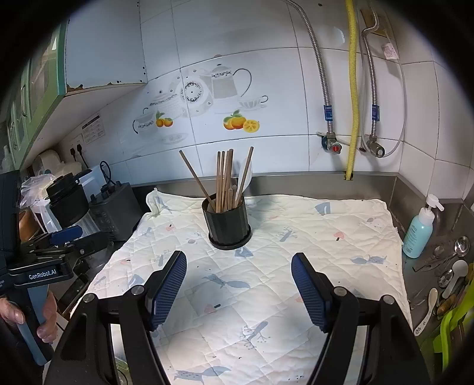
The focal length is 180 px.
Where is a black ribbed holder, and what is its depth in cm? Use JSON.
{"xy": [229, 229], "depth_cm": 41.7}
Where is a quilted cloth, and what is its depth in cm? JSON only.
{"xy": [237, 325], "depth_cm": 27.1}
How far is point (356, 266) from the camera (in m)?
0.318
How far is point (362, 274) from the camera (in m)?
0.296
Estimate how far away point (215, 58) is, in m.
0.374
